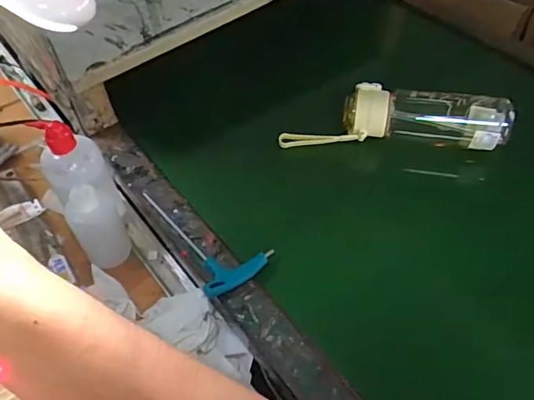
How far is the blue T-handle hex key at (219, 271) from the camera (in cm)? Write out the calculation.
Endpoints: (141, 193), (274, 253)
True size ≈ 18.6 cm
Apparent size = √((274 − 141)² + (253 − 193)²) = 146 px
Focal length ≈ 480 px
Distance from the camera = focal length × true size ÷ apparent size = 480 × 18.6 ÷ 146 = 61.2 cm
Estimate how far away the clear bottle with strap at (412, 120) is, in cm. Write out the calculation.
Endpoints: (281, 133), (509, 134)
True size ≈ 33.1 cm
Apparent size = √((509 − 281)² + (134 − 133)²) = 228 px
Distance from the camera = focal length × true size ÷ apparent size = 480 × 33.1 ÷ 228 = 69.7 cm
